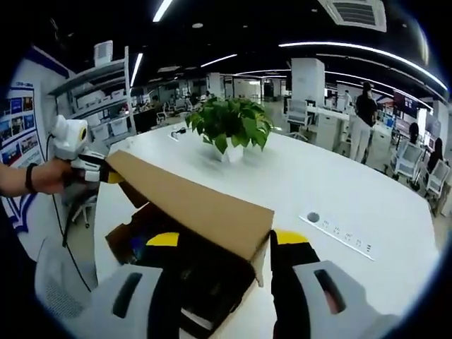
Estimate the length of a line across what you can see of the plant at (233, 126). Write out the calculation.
Physical span ≈ 38.3 cm
Edge pixels: (187, 124), (271, 128)
Apparent span = sqrt((271 - 187)^2 + (128 - 124)^2) = 84 px
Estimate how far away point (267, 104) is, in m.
5.273
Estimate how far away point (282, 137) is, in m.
0.980
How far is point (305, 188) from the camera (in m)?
0.480
